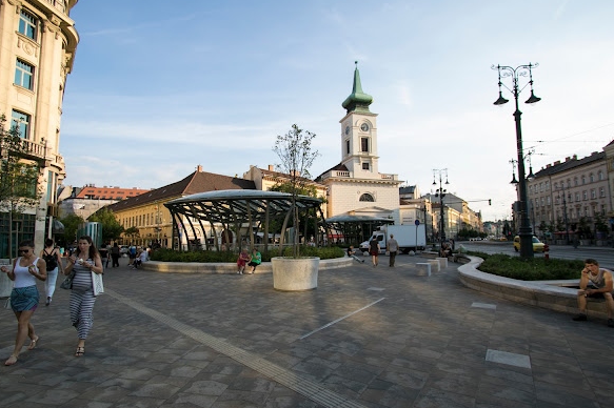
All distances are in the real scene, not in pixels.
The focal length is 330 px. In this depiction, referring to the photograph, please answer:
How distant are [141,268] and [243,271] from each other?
7.13 meters

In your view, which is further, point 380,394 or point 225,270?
point 225,270

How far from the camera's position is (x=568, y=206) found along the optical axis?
66849mm

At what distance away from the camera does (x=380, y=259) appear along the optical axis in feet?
83.5

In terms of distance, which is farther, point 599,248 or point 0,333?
point 599,248

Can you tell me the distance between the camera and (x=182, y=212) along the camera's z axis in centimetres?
1893

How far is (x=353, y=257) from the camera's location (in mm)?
20879

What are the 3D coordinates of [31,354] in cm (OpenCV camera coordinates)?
(-395, 216, 460)

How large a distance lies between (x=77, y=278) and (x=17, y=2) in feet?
80.1

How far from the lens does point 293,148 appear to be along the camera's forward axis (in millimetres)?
12140

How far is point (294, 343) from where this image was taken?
16.9 feet

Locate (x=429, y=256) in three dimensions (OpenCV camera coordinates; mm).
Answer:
(9504, 4082, 26347)

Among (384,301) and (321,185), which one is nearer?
(384,301)

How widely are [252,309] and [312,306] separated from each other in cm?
142

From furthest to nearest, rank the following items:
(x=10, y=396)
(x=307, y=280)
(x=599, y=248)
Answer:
1. (x=599, y=248)
2. (x=307, y=280)
3. (x=10, y=396)

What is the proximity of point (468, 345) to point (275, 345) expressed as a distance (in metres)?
2.95

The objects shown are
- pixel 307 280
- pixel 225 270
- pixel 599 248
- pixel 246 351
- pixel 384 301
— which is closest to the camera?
pixel 246 351

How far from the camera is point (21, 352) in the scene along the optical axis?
4.70m

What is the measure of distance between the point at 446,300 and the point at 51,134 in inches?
1019

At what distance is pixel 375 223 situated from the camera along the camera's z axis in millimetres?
43632

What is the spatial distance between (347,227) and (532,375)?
1575 inches

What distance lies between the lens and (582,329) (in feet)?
19.7

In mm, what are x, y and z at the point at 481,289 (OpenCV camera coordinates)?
(5119, 2525, 9940)
